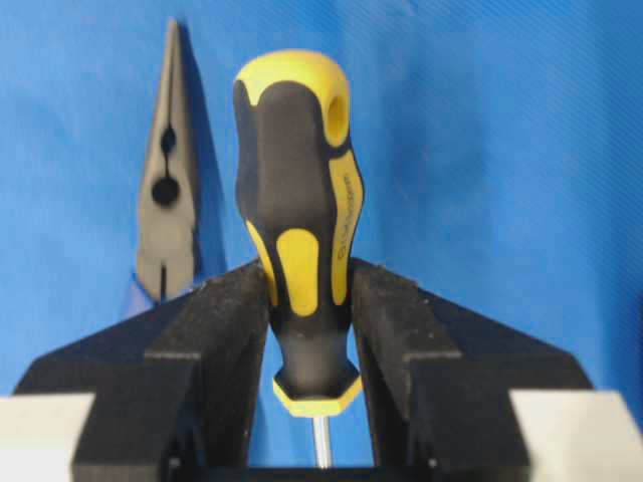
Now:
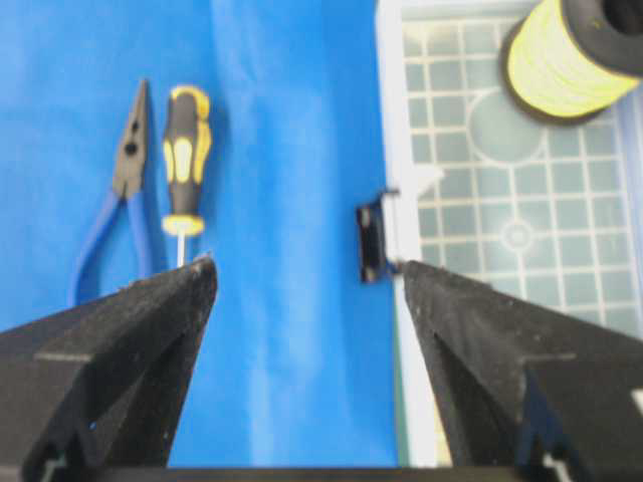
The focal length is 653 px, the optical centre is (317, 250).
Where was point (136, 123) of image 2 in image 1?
[168, 132]
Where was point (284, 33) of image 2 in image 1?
out of view
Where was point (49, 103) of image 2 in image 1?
out of view
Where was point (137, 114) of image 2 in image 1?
[168, 112]
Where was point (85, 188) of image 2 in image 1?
[84, 268]
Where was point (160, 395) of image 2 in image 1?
on the gripper
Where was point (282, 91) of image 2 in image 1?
[497, 33]
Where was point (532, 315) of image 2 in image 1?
on the gripper
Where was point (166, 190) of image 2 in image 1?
hidden
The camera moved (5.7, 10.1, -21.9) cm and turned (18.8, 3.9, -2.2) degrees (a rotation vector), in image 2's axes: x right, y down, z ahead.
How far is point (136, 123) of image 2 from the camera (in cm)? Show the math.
Match in image 1: (168, 132)
Lens distortion: small
Corrected for the turn = (168, 132) rotated by (-18.8, -3.9, 2.2) degrees = (122, 342)
Parallax in y = 342 - 123 = 219 px
Pixels from centre = 342 - 250 = 92 px
Depth = (focal length × move down - pixels from centre × move ahead) / parallax = (653 × 10.1 - 92 × (-21.9)) / 219 = (6595.3 - (-2014.8)) / 219 = 8610.1 / 219 = 39.3 cm
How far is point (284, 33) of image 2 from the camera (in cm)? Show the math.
Match in image 1: out of view, so can't triangulate
Depth ≈ 40.7 cm
